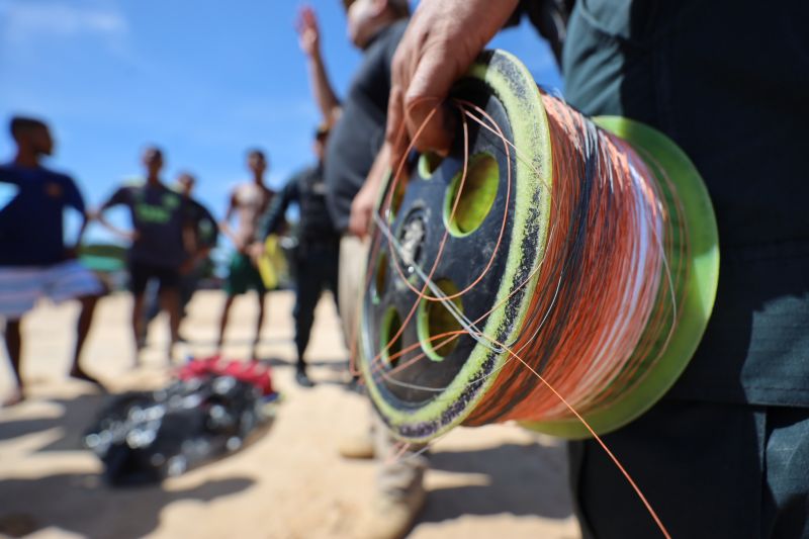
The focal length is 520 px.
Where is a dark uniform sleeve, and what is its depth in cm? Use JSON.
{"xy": [278, 208], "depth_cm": 339.2}
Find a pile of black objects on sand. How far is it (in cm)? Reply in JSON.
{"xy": [183, 422], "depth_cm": 233.0}
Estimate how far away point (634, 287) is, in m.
0.83
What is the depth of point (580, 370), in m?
0.85
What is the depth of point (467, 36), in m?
0.80
